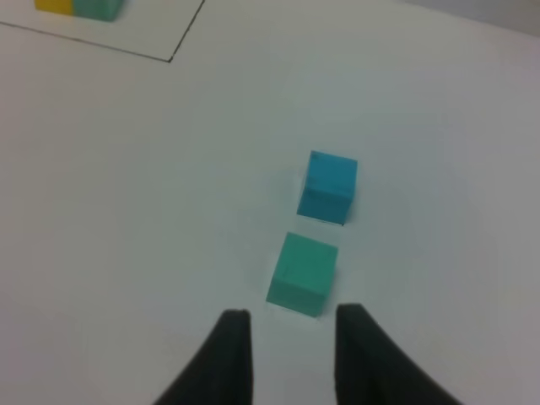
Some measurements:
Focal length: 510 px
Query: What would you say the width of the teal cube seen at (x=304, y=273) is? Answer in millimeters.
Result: I'd estimate 42 mm.
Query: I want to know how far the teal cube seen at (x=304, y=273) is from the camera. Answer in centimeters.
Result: I'd estimate 35.8 cm.
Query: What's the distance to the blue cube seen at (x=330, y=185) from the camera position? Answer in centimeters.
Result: About 40.7 cm.
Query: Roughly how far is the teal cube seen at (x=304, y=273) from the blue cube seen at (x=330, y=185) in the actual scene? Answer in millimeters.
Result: I'd say 84 mm.
